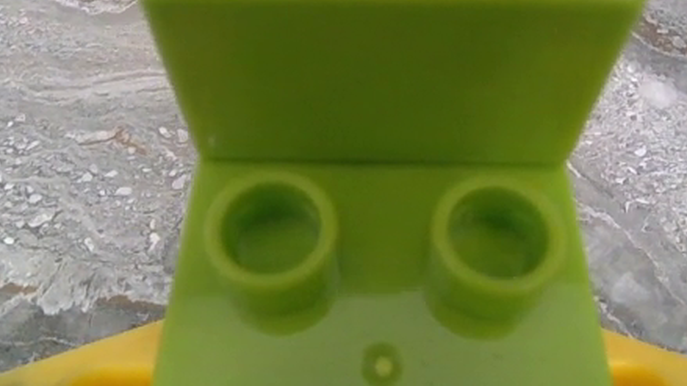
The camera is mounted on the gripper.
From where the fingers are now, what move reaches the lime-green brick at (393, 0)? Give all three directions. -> Right 0.2 cm, up 5.7 cm, back 1.7 cm.
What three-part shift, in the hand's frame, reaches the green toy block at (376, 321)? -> Right 0.1 cm, up 2.6 cm, back 2.3 cm.
